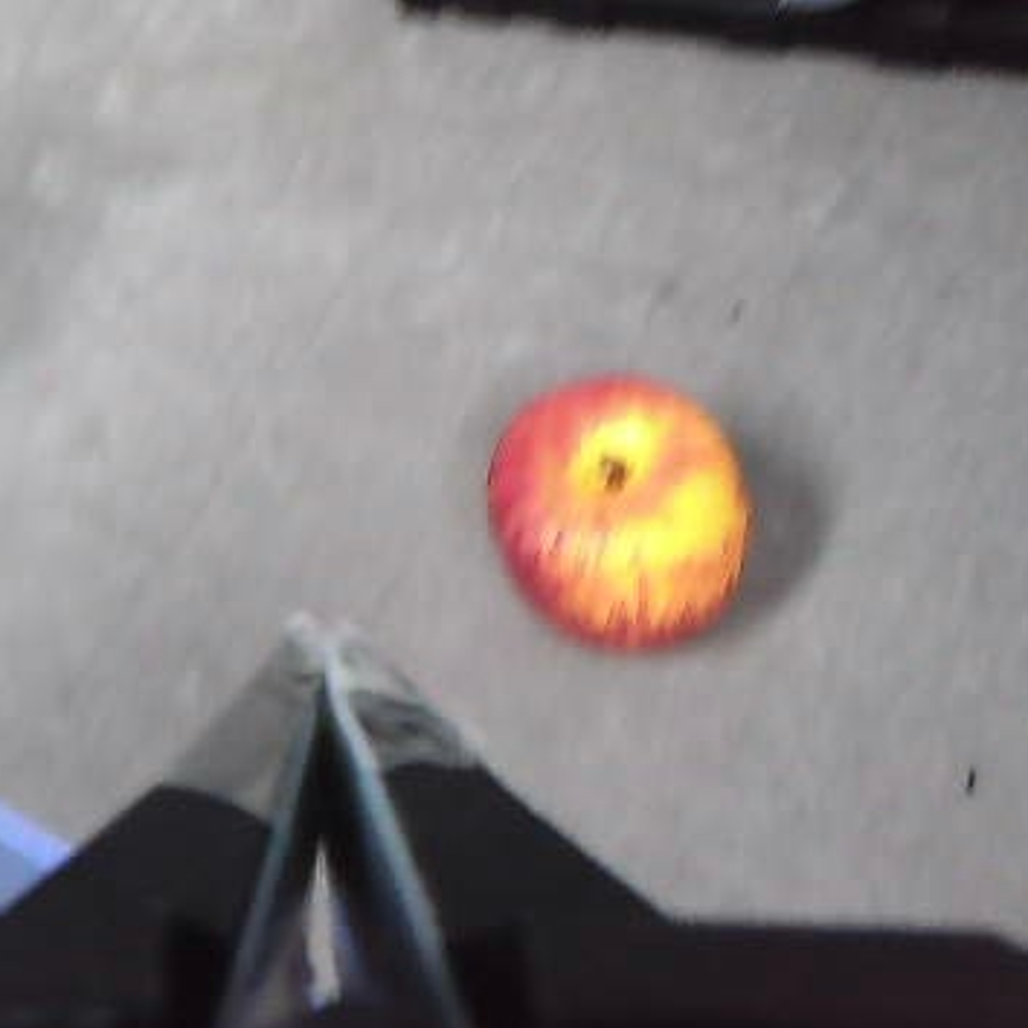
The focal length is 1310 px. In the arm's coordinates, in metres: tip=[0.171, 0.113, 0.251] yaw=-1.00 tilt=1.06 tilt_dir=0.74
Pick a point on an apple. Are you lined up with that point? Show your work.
Apple: pixel (622, 509)
Where the gripper would land if lowered straight down: below the picture
Offset right in the picture ≈ 0.028 m
Offset up in the picture ≈ 0.127 m
Picture right, in the arm's axes = (cos(yaw), sin(yaw)) = (cos(-1.00), sin(-1.00)) = (0.540, -0.841)
Picture up, in the arm's axes = (-sin(yaw), cos(yaw)) = (0.841, 0.540)
Move = offset right × picture right + offset up × picture up = 0.028 × (0.540, -0.841) + 0.127 × (0.841, 0.540) = (0.122, 0.045) m
New position = tip + move = (0.171, 0.113) + (0.122, 0.045) = (0.293, 0.158) m
Length of the move = √(0.122² + 0.045²) = 0.130 m
Lined up (within 0.02 m)? 0.130 ≥ 0.02, so no
